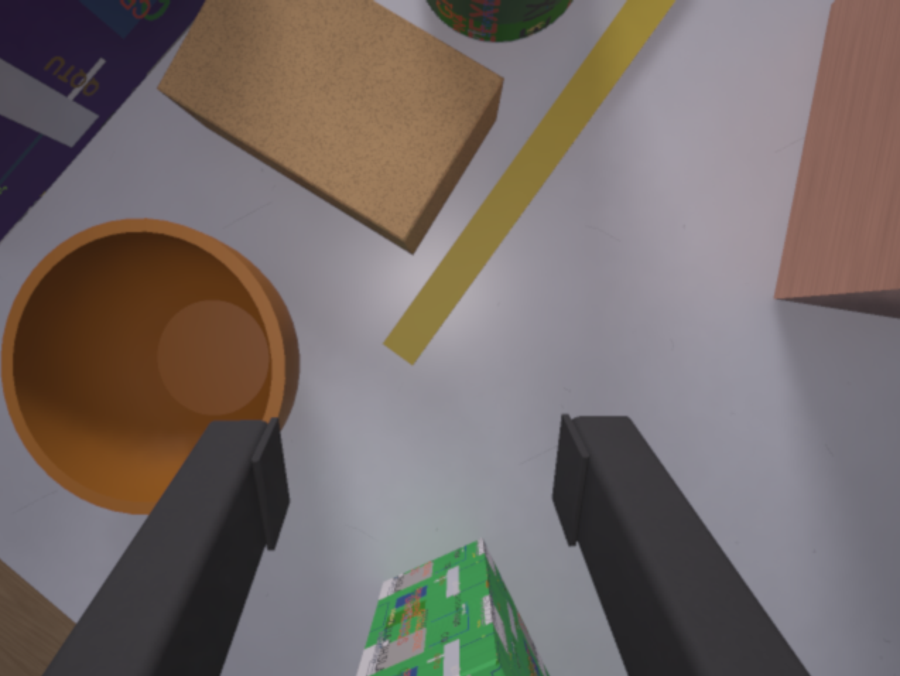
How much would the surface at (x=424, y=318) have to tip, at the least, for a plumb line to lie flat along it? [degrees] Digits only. 90
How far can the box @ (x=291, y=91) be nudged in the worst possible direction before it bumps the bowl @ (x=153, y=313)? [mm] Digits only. 36
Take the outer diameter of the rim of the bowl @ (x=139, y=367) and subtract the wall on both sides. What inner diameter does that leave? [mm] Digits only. 97
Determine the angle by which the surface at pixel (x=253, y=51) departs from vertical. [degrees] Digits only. 90
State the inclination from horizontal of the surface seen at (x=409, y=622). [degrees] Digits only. 90
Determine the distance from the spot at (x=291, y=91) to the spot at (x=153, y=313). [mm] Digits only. 117
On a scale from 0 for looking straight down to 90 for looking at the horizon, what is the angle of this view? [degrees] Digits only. 2
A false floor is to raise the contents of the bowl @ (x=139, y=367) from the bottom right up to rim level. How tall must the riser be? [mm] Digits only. 55
